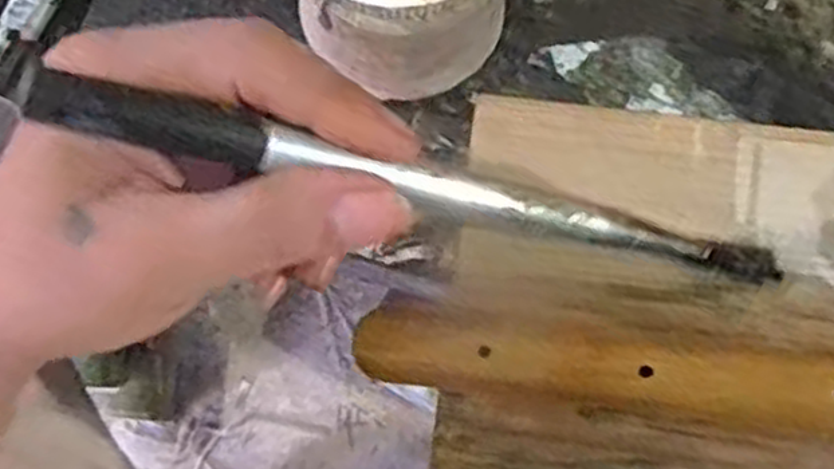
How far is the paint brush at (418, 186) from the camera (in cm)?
24.8
